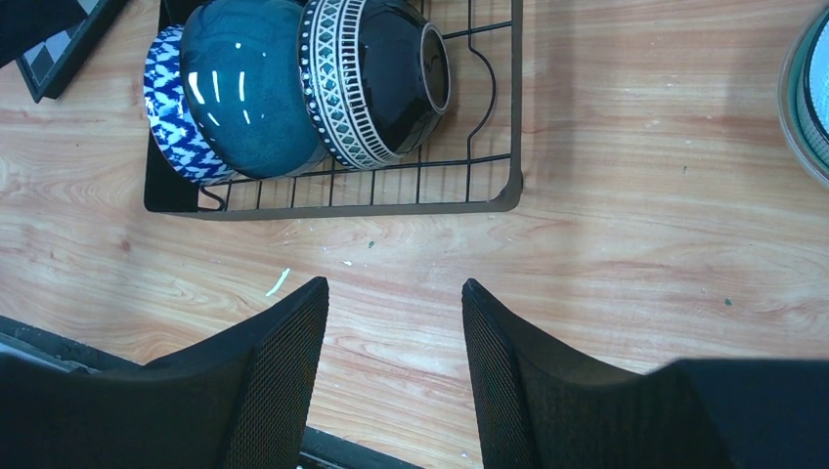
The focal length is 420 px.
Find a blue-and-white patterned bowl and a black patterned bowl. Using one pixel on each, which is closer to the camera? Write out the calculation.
Blue-and-white patterned bowl: pixel (191, 156), depth ≈ 28.5 cm
Black patterned bowl: pixel (372, 49), depth ≈ 22.1 cm
Compare the depths: 22.1 < 28.5
Answer: black patterned bowl
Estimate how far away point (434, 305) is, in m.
0.309
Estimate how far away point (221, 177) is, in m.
0.316
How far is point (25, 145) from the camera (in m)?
0.536
